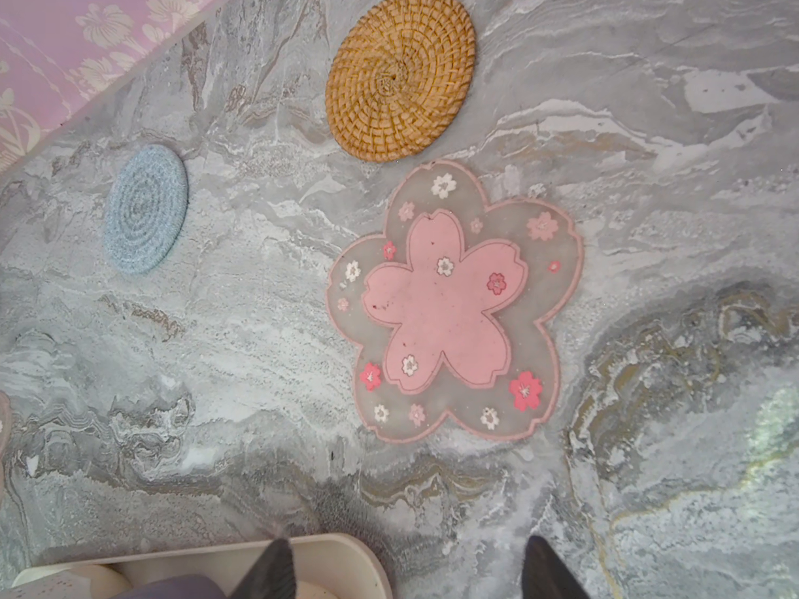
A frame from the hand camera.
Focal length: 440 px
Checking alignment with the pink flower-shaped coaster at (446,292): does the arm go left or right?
The answer is right.
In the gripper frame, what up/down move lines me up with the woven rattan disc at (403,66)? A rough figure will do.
In the tool frame, the vertical correction needed to align with the woven rattan disc at (403,66) is 9 cm up.
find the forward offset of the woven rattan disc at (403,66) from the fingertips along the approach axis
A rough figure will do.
The woven rattan disc at (403,66) is 25 cm ahead.
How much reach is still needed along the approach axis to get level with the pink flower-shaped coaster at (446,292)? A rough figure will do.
16 cm forward.
